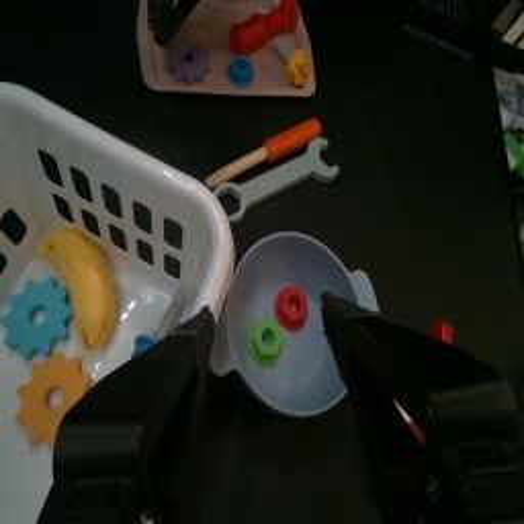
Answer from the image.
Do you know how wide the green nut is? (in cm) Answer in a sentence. From the image, the width of the green nut is estimated at 2.6 cm.
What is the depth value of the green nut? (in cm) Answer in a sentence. From the lens, the green nut is about 27.9 cm away.
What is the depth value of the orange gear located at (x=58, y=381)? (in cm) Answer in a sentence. The orange gear located at (x=58, y=381) appears at a camera distance of 24.4 cm.
